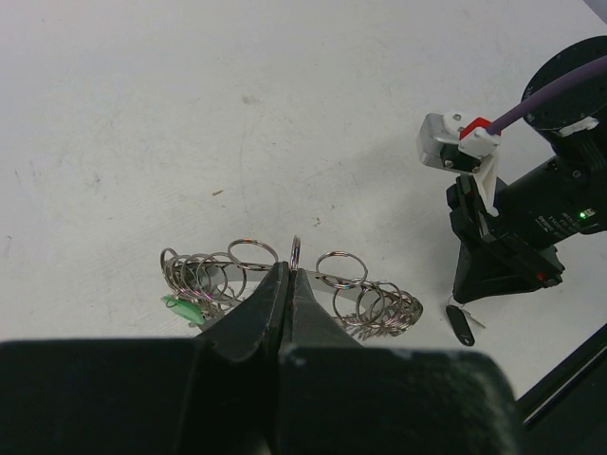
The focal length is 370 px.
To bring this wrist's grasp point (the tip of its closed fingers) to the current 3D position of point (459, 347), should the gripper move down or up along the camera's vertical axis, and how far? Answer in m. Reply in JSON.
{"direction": "down", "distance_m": 0.104}

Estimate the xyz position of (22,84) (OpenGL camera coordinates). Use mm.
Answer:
(-313, 165, -413)

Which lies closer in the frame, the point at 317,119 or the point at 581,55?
the point at 581,55

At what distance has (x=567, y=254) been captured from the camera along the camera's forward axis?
447mm

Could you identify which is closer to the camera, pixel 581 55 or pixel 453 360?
pixel 453 360

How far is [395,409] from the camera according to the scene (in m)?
0.030

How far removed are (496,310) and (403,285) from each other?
109 mm

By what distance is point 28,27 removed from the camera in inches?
17.31

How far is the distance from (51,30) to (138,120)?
16.5 cm

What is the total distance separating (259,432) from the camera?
2.67 inches

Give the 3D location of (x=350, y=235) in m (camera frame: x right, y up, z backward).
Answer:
(0.054, -0.004, -0.412)

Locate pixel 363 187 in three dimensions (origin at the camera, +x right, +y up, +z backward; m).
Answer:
(0.072, 0.052, -0.435)

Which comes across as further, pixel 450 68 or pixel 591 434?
pixel 450 68

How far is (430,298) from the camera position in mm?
401

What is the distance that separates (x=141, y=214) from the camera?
384 millimetres

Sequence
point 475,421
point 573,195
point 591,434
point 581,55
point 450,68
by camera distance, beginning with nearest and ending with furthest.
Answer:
point 475,421
point 581,55
point 573,195
point 591,434
point 450,68

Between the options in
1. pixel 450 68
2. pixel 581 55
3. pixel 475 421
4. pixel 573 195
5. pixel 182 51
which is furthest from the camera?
pixel 450 68

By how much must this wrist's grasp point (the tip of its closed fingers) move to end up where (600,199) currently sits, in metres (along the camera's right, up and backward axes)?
(0.199, 0.038, -0.089)

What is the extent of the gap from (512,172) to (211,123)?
0.383 metres

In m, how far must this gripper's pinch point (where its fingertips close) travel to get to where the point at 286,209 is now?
0.264

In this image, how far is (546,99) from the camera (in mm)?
214

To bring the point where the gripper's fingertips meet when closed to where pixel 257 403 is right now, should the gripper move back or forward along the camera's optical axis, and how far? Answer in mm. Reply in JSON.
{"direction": "back", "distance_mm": 93}

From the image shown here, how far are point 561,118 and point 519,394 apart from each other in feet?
0.972

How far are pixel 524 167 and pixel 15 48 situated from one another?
0.638m

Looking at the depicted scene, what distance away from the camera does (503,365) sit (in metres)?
0.388

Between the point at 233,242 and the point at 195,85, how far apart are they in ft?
0.678

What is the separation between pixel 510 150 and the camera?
48.9 cm
